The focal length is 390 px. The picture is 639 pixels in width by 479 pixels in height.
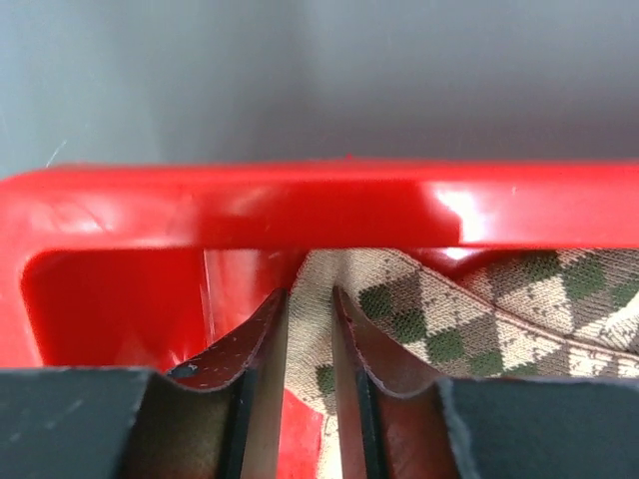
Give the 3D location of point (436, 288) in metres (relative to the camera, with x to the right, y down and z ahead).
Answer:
(0.044, 0.017, 0.147)

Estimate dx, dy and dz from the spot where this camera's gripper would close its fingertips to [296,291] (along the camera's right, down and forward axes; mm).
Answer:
(-5, -1, 3)

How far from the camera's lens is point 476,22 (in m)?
0.12

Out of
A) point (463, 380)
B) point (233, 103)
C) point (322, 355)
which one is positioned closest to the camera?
point (463, 380)

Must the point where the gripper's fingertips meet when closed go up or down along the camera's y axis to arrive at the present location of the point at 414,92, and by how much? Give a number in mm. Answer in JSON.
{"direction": "up", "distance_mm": 70}

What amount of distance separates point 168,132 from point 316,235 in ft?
0.31

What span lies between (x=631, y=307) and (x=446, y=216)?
119mm

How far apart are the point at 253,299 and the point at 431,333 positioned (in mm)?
71

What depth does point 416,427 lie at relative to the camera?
40 millimetres

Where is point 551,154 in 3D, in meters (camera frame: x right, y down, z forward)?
(0.080, -0.031, 0.134)

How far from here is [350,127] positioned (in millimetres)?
134

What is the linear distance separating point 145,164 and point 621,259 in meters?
0.17

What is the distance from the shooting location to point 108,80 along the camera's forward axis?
5.15 inches

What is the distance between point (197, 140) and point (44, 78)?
55 millimetres

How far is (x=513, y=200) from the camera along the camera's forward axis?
6.4 cm

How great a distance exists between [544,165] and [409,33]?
0.259ft

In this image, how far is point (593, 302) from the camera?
0.14 m

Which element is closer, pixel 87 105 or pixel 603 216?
pixel 603 216

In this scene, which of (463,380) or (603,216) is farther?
(603,216)

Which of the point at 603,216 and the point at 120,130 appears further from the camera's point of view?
the point at 120,130

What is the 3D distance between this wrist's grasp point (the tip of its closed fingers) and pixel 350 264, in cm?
2.0

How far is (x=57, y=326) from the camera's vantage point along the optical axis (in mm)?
80

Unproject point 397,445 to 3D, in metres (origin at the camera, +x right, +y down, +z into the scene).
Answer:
(0.010, 0.025, 0.048)

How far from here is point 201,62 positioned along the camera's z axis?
0.13 metres

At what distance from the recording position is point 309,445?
6.90 inches

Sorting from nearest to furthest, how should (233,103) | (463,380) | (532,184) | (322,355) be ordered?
(463,380)
(532,184)
(233,103)
(322,355)

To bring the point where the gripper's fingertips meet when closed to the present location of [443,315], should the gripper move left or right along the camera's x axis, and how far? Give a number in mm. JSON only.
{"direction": "right", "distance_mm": 51}
